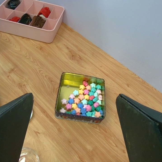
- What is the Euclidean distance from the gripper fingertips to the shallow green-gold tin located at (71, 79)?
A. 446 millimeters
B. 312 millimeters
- A
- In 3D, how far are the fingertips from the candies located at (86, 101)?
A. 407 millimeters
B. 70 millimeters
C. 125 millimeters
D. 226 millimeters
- A
